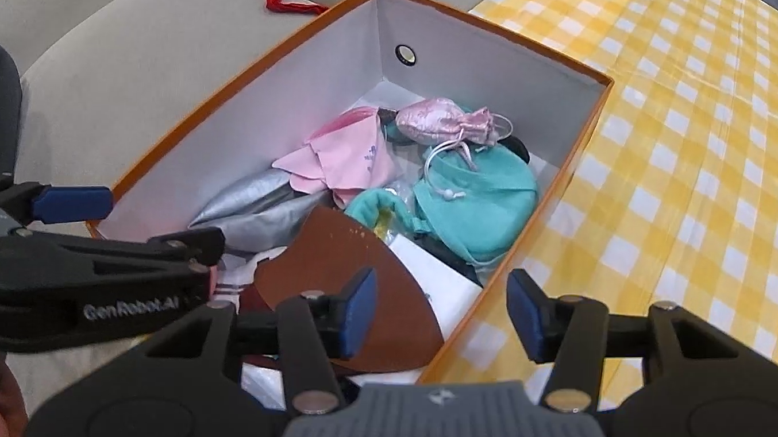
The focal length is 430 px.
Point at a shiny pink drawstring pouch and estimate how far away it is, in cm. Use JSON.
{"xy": [439, 126], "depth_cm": 31.7}
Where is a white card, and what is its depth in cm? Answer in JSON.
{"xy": [443, 295], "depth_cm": 26.4}
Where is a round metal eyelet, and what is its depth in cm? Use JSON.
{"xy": [404, 54], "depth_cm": 38.2}
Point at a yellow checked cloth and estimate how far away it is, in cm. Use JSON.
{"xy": [737, 110], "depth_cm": 43.2}
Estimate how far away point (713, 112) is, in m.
0.427
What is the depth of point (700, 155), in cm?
38.7
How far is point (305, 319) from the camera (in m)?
0.084
